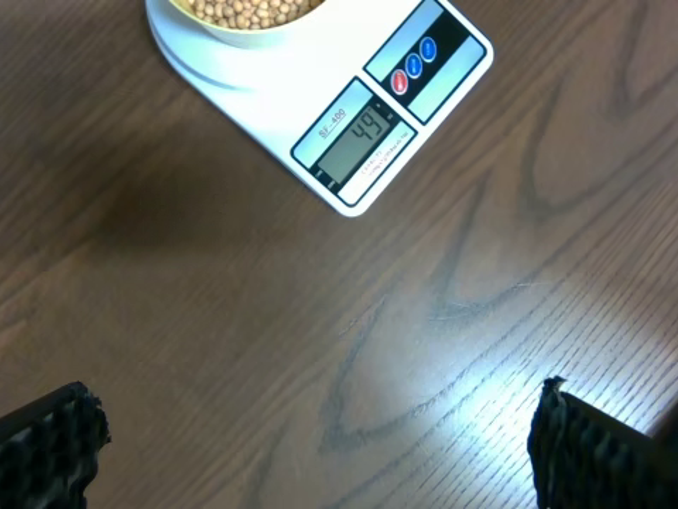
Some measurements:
the display near (x=367, y=127) from fingertips, gripper axes: Right: 3 centimeters, up: 2 centimeters and forward: 23 centimeters.
the pale yellow bowl near (x=239, y=37) from fingertips, gripper axes: Left: 4 centimeters, up: 7 centimeters and forward: 20 centimeters.
the white scale near (x=342, y=96) from fingertips, gripper axes: Right: 1 centimeter, up: 3 centimeters and forward: 24 centimeters.
